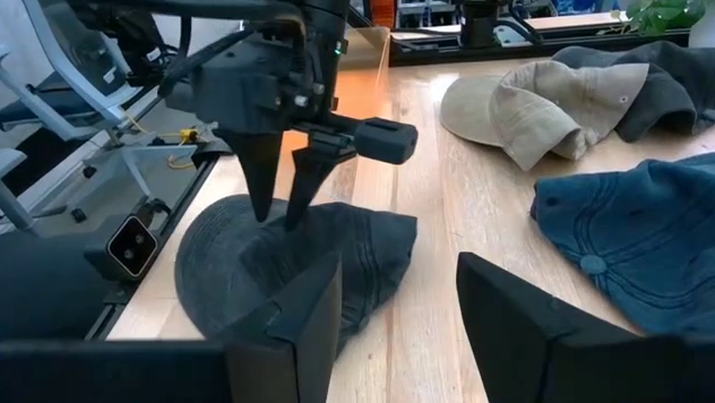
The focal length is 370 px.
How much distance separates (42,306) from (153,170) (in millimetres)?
1632

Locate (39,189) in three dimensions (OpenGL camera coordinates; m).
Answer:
(-1.688, 0.062, -1.926)

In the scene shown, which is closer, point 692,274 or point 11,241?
point 692,274

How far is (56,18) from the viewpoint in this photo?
4.415 feet

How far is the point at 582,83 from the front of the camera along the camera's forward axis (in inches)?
15.86

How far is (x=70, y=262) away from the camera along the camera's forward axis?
0.590 m

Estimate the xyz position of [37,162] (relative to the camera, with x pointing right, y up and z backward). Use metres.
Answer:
(-1.688, 0.205, -1.921)

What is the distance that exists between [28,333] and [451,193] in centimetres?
63.6

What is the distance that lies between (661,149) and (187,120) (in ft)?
8.330

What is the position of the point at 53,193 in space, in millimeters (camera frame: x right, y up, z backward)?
(-1627, 45, -1947)

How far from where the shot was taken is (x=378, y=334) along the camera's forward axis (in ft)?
0.890

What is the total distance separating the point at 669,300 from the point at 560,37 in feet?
1.637

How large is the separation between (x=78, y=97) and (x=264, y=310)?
1.863m

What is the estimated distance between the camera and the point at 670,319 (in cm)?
23.8

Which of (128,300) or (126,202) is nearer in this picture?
(128,300)

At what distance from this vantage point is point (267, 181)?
0.286m

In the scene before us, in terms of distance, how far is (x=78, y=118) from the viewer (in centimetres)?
150.8

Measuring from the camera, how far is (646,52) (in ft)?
1.440

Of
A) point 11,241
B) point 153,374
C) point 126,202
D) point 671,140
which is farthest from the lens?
point 126,202

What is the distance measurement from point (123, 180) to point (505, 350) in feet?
7.491

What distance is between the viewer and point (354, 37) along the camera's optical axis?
0.590m

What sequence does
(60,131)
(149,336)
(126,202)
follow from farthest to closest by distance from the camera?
1. (126,202)
2. (60,131)
3. (149,336)

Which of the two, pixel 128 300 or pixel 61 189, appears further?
pixel 61 189
